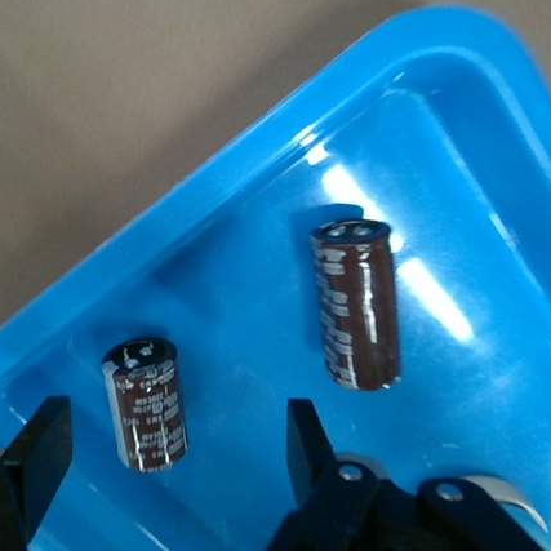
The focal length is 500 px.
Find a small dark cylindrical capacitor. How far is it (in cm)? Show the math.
Pixel: (352, 253)
Endpoints: (349, 221), (364, 388)
Span in the image = √((364 - 349)² + (388 - 221)²) = 168 px
Actual span ≈ 6.4 cm
Distance = focal length × actual span / span in the image = 500 × 6.4 / 168 = 19.0 cm
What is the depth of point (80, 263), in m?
0.17
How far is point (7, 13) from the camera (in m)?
0.17
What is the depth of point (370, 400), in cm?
22.5
